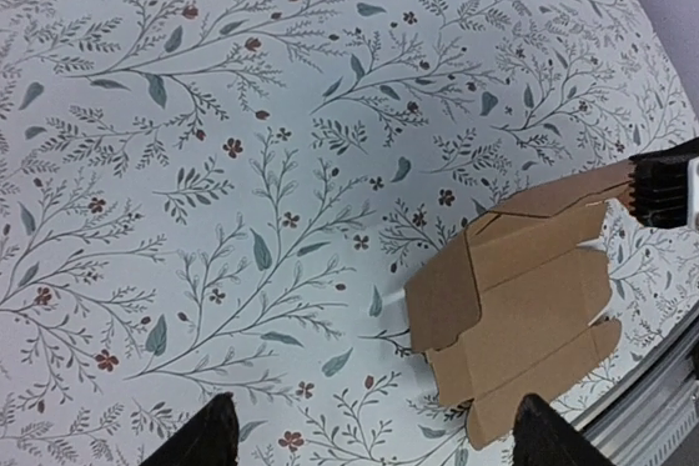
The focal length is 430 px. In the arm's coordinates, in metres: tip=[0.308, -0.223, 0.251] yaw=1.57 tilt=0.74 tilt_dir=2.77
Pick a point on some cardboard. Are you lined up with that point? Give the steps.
Cardboard: at (502, 306)
Where the gripper would land, going straight down: (278, 337)
Error right in the image ≈ 0.186 m
Error up in the image ≈ 0.024 m
Image right, in the arm's axes = (cos(yaw), sin(yaw)) = (cos(1.57), sin(1.57)) = (0.001, 1.000)
Image up, in the arm's axes = (-sin(yaw), cos(yaw)) = (-1.000, 0.001)
Move = error right × image right + error up × image up = 0.186 × (0.001, 1.000) + 0.024 × (-1.000, 0.001) = (-0.024, 0.186) m
Target = tip + move = (0.308, -0.223) + (-0.024, 0.186) = (0.284, -0.037) m
Length of the move = √((-0.024)² + 0.186²) = 0.188 m
Lined up (within 0.02 m)? 0.188 ≥ 0.02, so no
